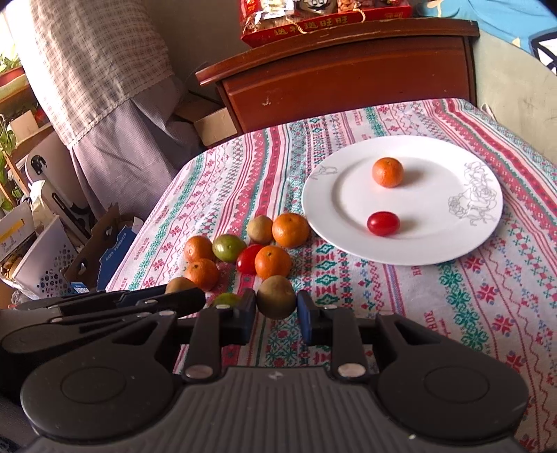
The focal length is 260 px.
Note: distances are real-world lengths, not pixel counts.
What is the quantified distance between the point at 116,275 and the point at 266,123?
344 millimetres

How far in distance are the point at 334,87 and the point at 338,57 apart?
0.175ft

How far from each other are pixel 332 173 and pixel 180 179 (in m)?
0.295

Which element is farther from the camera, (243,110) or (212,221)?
(243,110)

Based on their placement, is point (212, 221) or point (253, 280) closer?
point (253, 280)

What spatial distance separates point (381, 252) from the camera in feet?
0.592

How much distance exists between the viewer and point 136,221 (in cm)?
55.6

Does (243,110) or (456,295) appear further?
(243,110)

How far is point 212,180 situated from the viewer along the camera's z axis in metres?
0.405

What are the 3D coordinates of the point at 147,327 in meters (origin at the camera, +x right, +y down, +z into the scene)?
(-0.045, 0.032, 0.079)

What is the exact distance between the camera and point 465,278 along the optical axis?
14.8 cm

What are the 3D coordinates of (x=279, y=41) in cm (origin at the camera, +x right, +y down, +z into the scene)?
(0.7, -29.2, 31.3)

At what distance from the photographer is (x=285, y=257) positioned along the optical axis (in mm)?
205

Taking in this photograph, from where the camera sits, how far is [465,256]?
160 mm

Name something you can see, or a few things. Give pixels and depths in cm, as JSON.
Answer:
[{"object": "white plate", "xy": [313, 208], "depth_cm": 24.2}]

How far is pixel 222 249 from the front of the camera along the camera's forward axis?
0.237 m

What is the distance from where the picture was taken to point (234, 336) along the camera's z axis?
9.6 cm

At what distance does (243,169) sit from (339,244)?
0.246 meters
